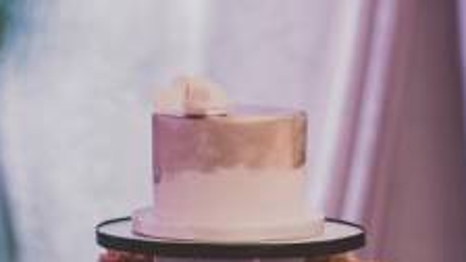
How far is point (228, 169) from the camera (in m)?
2.402
